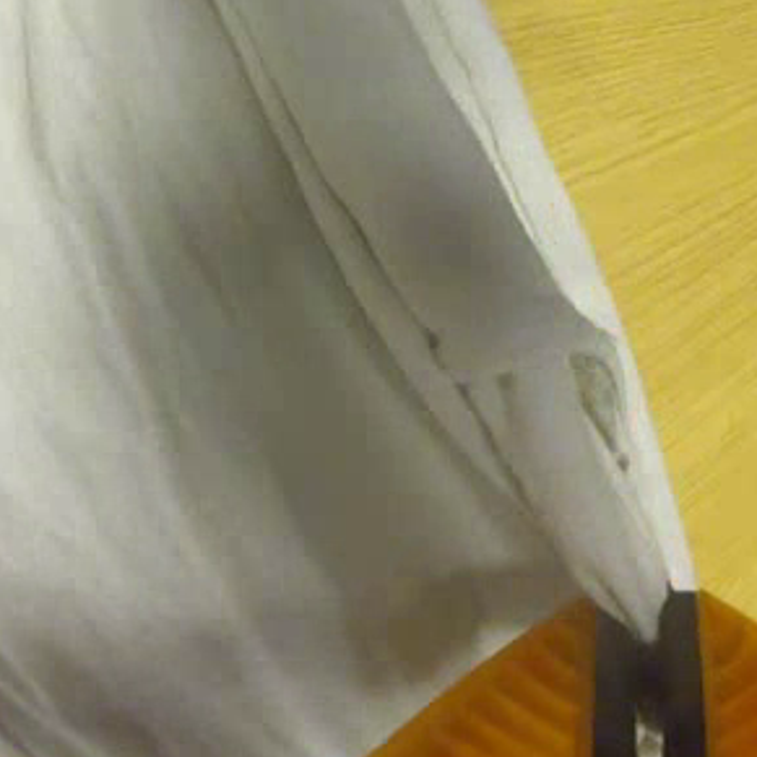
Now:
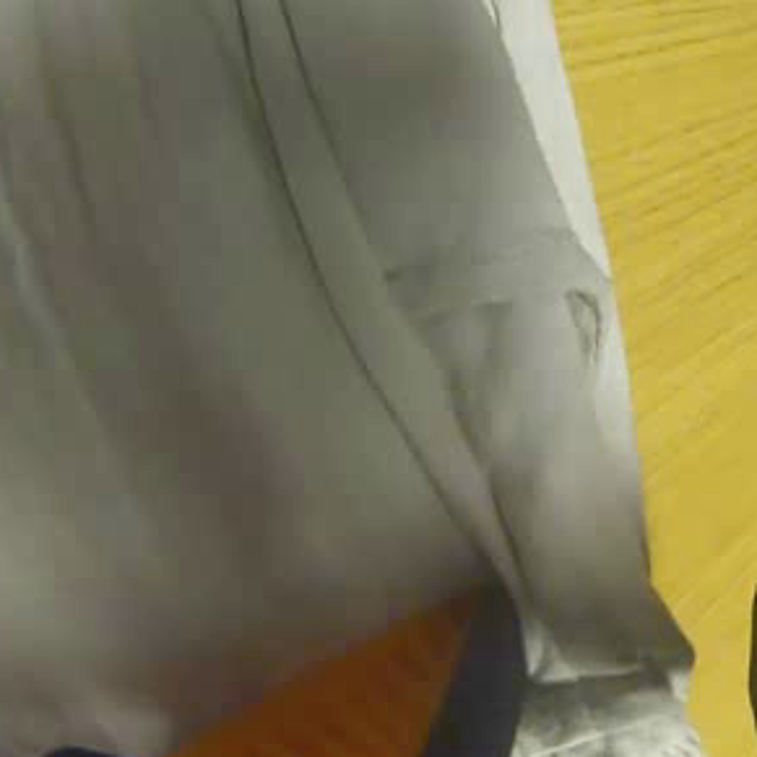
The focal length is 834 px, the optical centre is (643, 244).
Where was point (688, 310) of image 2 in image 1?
[704, 352]
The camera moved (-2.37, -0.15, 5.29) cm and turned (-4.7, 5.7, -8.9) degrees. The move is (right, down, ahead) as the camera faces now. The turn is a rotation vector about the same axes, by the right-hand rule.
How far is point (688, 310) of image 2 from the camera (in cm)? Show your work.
Match in image 1: (704, 352)
Lens distortion: too large to triangulate
Depth by eye: about 22.3 cm
